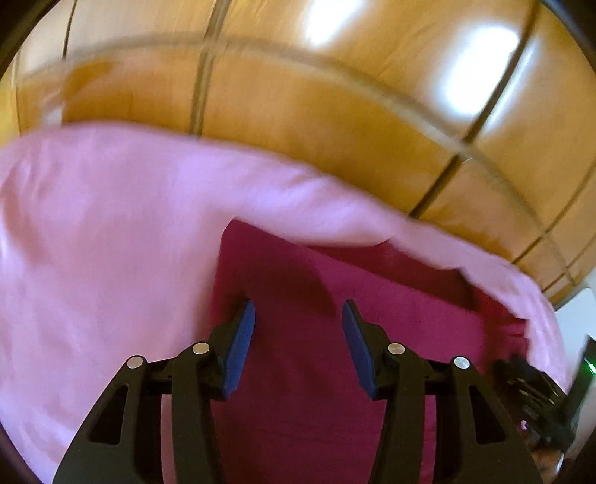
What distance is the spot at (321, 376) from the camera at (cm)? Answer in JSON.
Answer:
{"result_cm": 11.2}
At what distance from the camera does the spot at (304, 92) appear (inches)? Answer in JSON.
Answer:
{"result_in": 10.0}
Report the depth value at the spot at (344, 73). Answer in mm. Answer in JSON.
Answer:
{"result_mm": 229}
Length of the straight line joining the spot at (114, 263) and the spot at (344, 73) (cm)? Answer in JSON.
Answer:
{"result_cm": 31.9}
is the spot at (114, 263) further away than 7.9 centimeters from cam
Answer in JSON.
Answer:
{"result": true}
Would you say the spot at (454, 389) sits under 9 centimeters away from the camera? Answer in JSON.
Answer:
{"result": true}
